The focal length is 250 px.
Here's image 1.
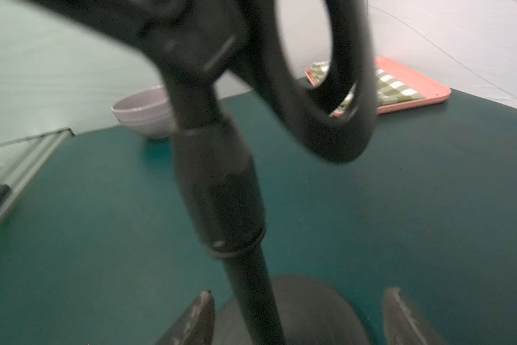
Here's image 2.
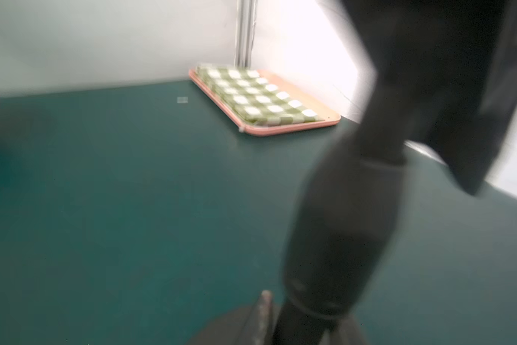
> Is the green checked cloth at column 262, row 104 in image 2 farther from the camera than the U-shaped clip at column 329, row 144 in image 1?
Yes.
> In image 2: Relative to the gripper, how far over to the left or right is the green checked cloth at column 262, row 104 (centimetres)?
Left by 6.5 cm.
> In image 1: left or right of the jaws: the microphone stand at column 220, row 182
Left.
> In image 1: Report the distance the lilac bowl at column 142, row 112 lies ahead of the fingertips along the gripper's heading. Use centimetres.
34.4 cm.
